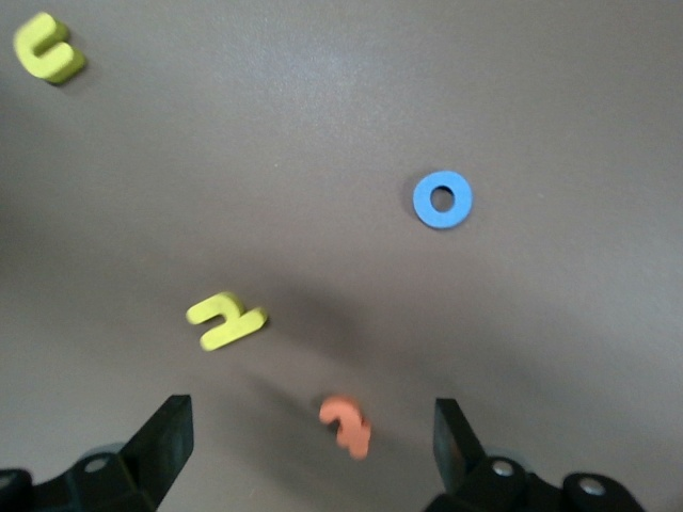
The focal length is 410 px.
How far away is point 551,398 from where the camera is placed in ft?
0.64

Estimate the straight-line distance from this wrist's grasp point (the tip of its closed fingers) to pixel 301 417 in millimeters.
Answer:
49

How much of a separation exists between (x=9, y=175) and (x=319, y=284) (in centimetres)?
16.5

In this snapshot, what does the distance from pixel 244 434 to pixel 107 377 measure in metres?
0.08

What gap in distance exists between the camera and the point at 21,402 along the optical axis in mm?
220

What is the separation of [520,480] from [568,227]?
12.1 centimetres

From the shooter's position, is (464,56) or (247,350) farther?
(247,350)

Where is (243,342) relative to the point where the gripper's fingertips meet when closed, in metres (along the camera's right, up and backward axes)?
(-0.039, 0.018, -0.040)

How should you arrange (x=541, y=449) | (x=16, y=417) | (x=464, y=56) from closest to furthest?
1. (x=464, y=56)
2. (x=541, y=449)
3. (x=16, y=417)

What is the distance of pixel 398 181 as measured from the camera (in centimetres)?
18.7

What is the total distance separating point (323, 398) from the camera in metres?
0.20

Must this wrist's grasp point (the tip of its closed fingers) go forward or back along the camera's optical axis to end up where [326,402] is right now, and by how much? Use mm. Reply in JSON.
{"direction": "forward", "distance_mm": 37}

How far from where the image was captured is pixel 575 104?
0.18 meters

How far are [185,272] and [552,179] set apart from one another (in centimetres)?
17.6

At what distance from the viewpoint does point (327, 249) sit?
0.637 ft

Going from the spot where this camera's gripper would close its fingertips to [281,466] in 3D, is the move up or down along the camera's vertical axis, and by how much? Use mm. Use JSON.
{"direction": "down", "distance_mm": 48}

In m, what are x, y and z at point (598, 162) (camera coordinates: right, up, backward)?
(0.110, 0.041, -0.178)

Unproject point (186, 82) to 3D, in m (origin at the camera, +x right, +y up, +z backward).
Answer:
(-0.073, 0.081, -0.190)

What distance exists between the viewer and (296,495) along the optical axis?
8.38 inches

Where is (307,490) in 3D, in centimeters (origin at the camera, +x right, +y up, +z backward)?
(-1.9, -12.0, -21.2)

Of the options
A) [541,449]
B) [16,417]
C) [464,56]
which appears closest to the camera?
[464,56]

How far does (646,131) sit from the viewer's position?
17.5cm

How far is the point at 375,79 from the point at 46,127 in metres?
0.16

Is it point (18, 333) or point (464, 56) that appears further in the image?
point (18, 333)

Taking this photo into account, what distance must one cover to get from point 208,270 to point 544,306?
159 mm

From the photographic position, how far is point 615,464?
0.641ft
